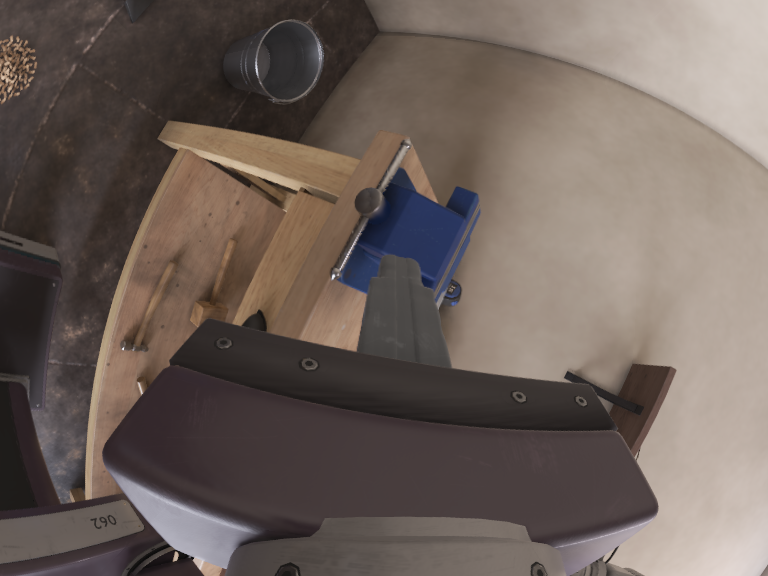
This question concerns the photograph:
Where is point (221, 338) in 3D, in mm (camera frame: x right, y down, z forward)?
(-38, 12, 68)

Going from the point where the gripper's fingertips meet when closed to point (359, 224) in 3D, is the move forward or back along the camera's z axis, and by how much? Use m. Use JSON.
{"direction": "forward", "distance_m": 0.118}

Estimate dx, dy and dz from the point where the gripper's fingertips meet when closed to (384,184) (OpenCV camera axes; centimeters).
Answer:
(-0.7, -9.4, 11.9)

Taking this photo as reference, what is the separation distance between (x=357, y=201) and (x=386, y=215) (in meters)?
0.032

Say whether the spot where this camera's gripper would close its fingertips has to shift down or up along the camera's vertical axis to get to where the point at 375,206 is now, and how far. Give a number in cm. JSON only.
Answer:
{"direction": "up", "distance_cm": 6.9}

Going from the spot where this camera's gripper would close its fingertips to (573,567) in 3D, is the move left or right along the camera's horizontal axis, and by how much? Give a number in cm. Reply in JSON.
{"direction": "right", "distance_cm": 3.9}

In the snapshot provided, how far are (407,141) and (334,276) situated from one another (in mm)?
155

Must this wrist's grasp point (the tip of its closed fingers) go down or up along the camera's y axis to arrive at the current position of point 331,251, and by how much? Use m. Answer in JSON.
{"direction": "up", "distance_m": 0.039}

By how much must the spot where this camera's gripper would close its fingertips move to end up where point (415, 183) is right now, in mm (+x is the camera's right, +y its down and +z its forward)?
(41, -153, 288)

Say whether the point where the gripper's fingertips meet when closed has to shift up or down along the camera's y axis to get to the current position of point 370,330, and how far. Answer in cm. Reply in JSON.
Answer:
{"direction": "down", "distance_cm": 2.1}

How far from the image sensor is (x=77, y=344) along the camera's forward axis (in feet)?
2.465

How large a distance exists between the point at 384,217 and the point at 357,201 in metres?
0.031

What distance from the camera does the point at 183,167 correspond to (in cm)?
70.0

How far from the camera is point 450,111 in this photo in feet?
3.547

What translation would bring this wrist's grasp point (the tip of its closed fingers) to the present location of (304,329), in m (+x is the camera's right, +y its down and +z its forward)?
(-0.107, 0.059, 0.207)

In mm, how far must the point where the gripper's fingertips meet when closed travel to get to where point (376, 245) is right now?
140

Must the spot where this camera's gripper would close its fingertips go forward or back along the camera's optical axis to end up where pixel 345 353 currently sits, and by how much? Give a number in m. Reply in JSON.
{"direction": "back", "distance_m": 0.111}

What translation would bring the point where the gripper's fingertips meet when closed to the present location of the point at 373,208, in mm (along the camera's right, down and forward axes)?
(-17, -67, 108)

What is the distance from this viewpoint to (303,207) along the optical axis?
19.64 inches

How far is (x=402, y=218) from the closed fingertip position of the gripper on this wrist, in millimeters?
147
